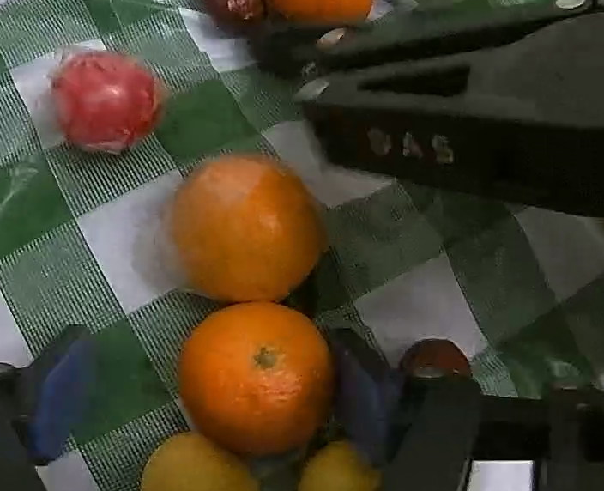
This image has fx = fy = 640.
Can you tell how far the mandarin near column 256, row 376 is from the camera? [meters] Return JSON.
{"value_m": 0.138}
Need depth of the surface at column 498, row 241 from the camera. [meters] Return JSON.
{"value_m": 0.190}
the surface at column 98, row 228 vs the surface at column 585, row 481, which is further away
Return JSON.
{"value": "surface at column 98, row 228"}
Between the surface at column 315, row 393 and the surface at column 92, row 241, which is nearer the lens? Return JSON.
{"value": "surface at column 315, row 393"}
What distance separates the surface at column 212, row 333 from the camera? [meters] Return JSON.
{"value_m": 0.144}
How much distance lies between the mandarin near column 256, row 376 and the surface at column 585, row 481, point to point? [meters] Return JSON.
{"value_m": 0.082}
